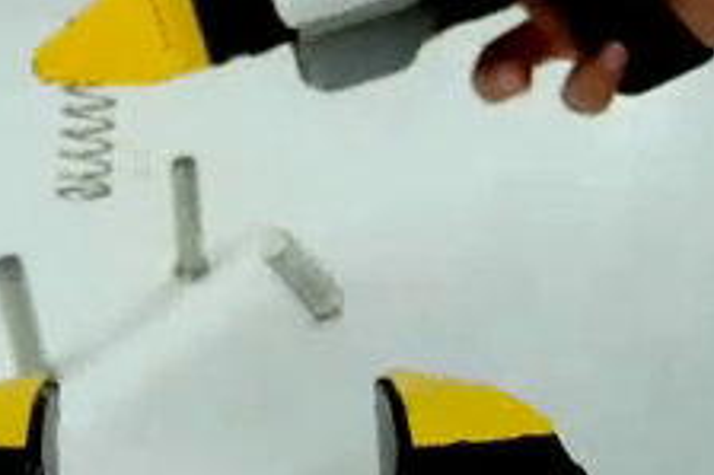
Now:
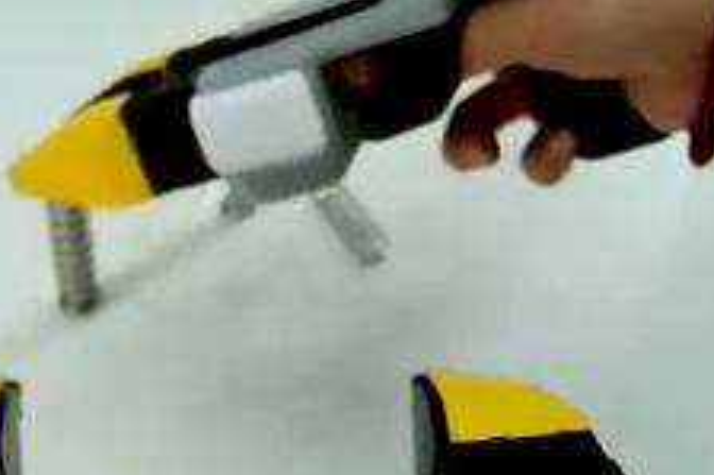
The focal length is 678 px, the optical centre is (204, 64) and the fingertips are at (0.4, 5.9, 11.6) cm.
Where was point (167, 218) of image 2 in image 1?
[121, 284]
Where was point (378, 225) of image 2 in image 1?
[332, 280]
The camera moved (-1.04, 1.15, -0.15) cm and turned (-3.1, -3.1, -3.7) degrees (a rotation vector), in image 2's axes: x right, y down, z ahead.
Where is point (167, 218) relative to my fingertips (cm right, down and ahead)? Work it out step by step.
Same point in image 1: (121, 284)
Lens distortion: too large to triangulate
Estimated depth: about 29.9 cm
Right of the camera = (x - centre x) * depth / focal length = (167 - 204) * 29.9 / 678 = -1.6 cm
Down from the camera = (y - centre y) * depth / focal length = (218 - 64) * 29.9 / 678 = 6.8 cm
From the fingertips = (right, down, depth) - fingertips = (-1.6, 6.8, 29.9) - (0.4, 5.9, 11.6) = (-2.0, 0.9, 18.3) cm
Between the fingers? no
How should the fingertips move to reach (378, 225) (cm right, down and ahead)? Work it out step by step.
Same point in image 1: (332, 280)
Lens distortion: too large to triangulate
Estimated depth: about 27.9 cm
Right of the camera: about 7.4 cm
Down from the camera: about 6.9 cm
From the fingertips = (right, down, depth) - fingertips = (7.4, 6.9, 27.9) - (0.4, 5.9, 11.6) = (7.0, 1.0, 16.3) cm
Between the fingers? no
